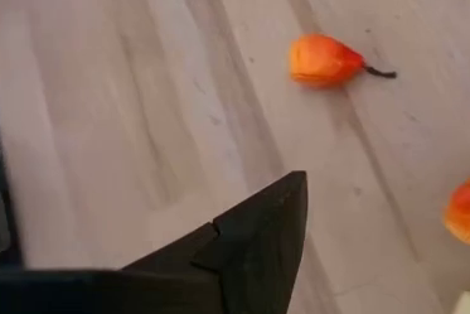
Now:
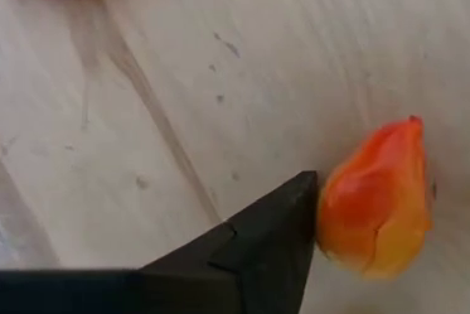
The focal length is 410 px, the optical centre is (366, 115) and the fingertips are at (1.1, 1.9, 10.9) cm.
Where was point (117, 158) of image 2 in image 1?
[346, 176]
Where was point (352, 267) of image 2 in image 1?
[462, 235]
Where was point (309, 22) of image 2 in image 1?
[456, 105]
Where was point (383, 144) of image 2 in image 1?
out of view
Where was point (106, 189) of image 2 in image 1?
[338, 193]
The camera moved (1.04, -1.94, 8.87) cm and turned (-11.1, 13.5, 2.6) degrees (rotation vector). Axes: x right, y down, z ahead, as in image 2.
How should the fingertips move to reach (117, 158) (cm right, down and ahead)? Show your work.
In image 1: (346, 176)
Lens distortion: small
Without the rotation = (346, 176) rotated by (11.1, -13.5, -2.6) degrees = (248, 100)
Disparity in x = 248 - 117 = 131 px
Pixels from centre = 248 - 366 = -118 px
Depth = (focal length × move right - pixels from centre × move ahead) / disparity = (410 × 1.04 - (-118) × 8.87) / 131 = (426.4 - (-1046.66)) / 131 = 1473.06 / 131 = 11.2 cm
Right of the camera = (x - centre x) × depth / focal length = (117 - 366) × 11.2 / 410 = -6.8 cm
Down from the camera = (y - centre y) × depth / focal length = (158 - 115) × 11.2 / 410 = 1.2 cm
Offset = (right, down, depth) - fingertips = (-6.8, 1.2, 11.2) - (1.1, 1.9, 10.9) = (-7.9, -0.7, 0.3) cm
If I closed now, would that point be between the fingertips? no
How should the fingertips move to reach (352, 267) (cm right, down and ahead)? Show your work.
In image 1: (462, 235)
Lens distortion: small
Without the rotation = (462, 235) rotated by (11.1, -13.5, -2.6) degrees = (365, 148)
Disparity in y = 148 - 267 = -119 px
Pixels from centre = 148 - 115 = 33 px
Depth = (focal length × move down - pixels from centre × move ahead) / disparity = (410 × (-1.94) - 33 × 8.87) / (-119) = (-795.4 - 292.71) / (-119) = -1088.11 / (-119) = 9.1 cm
Right of the camera = (x - centre x) × depth / focal length = (352 - 366) × 9.1 / 410 = -0.3 cm
Down from the camera = (y - centre y) × depth / focal length = (267 - 115) × 9.1 / 410 = 3.4 cm
Offset = (right, down, depth) - fingertips = (-0.3, 3.4, 9.1) - (1.1, 1.9, 10.9) = (-1.4, 1.5, -1.8) cm
If I closed now, would that point be between the fingertips? yes
